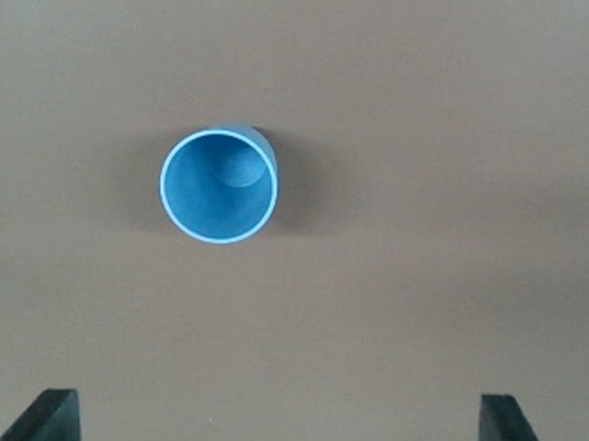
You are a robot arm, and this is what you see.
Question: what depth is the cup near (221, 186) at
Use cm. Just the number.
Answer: 55.5

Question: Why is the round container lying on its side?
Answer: It isn't on its side; it's standing upright with its open top facing the camera.

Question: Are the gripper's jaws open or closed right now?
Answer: The gripper is open, with its two jaws spread wide apart.

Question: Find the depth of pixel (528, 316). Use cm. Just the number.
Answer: 59.1

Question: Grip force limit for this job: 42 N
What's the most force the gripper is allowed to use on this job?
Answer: The grip force limit for this job is 42 N.

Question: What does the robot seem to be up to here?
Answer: Probably getting ready to pick up a cup

